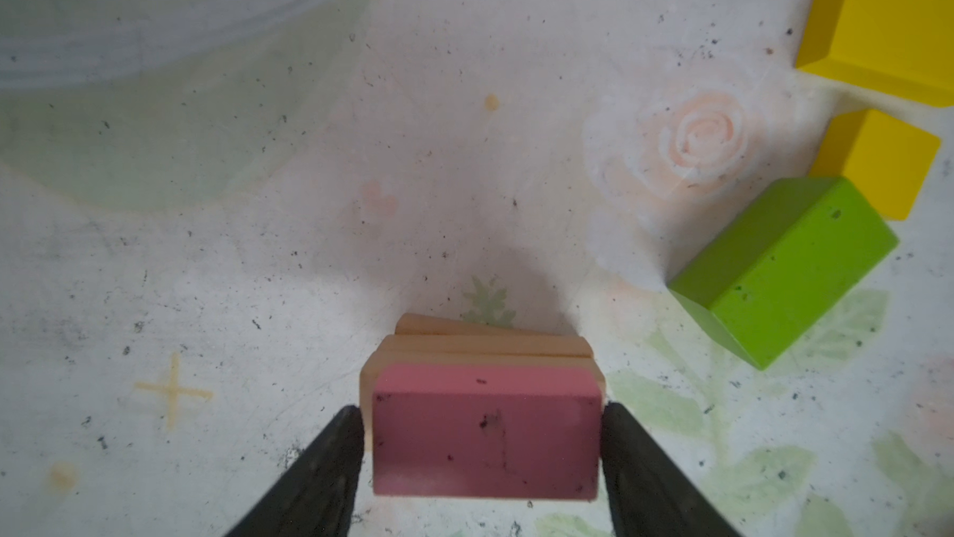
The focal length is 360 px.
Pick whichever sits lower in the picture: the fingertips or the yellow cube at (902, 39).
the fingertips

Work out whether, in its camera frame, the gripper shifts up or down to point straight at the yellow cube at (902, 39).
up

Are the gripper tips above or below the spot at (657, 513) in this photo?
above

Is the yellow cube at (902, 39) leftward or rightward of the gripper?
right

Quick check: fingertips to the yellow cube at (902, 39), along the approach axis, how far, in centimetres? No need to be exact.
8 centimetres

